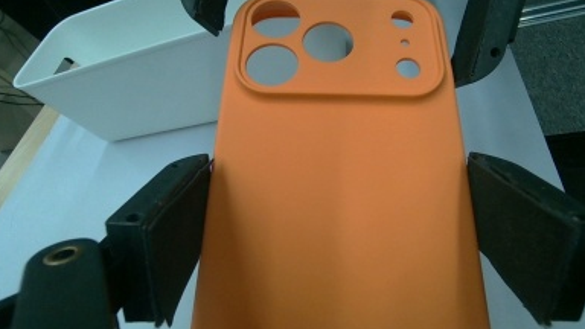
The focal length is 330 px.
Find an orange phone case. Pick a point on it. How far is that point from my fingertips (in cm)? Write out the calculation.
Where the fingertips would meet: pixel (331, 175), depth ≈ 11.4 cm
Orange phone case: pixel (340, 247), depth ≈ 8.1 cm
Ahead = object depth - fingertip depth = 8.1 - 11.4 = -3.3 cm
Right of the fingertips ≈ -0.1 cm
Down from the fingertips ≈ 1.5 cm
Distance = sqrt(ahead^2 + right^2 + down^2) = sqrt((-3.3)^2 + (-0.1)^2 + 1.5^2) = 3.6 cm
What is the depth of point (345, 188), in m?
0.086
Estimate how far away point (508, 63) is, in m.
0.241
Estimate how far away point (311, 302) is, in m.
0.076
